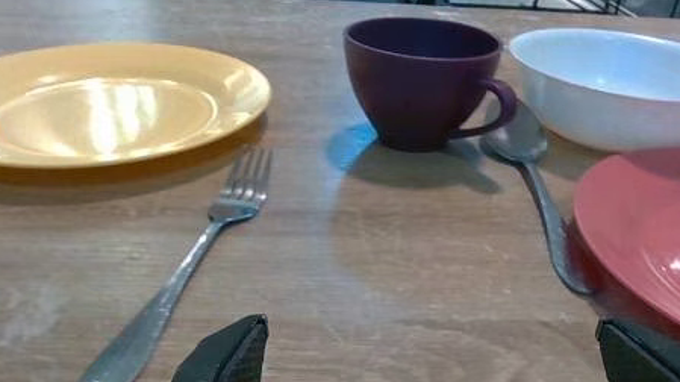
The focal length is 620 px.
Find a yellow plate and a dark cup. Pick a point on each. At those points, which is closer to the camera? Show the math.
Yellow plate: at (81, 85), depth ≈ 42.0 cm
Dark cup: at (420, 73), depth ≈ 33.4 cm
Depths: 33.4 < 42.0
Answer: dark cup
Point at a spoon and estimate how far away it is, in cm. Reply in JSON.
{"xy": [518, 143], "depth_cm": 38.5}
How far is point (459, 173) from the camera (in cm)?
36.6
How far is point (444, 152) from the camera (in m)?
0.39
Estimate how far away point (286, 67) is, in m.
0.50
